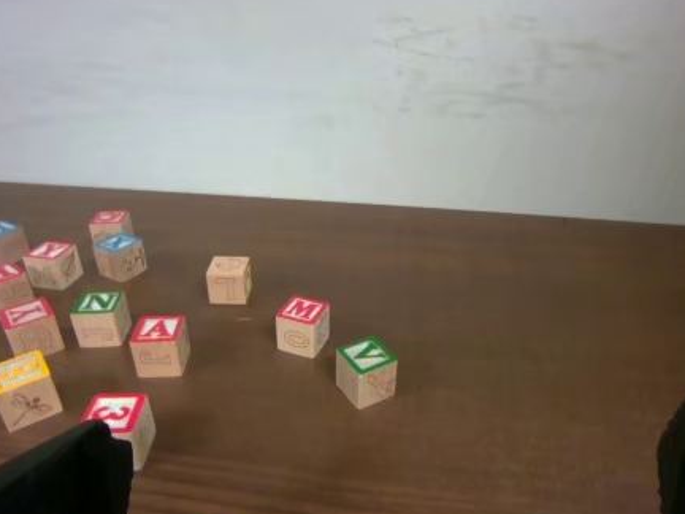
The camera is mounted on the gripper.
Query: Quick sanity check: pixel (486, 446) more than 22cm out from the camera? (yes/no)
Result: Yes.
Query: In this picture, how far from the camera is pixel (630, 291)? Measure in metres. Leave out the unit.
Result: 0.473
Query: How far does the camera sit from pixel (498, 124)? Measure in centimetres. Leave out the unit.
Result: 58.0
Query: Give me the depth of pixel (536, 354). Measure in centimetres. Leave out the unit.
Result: 38.7
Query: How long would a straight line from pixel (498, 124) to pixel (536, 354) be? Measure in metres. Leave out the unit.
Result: 0.299
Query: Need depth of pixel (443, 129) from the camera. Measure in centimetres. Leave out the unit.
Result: 58.9
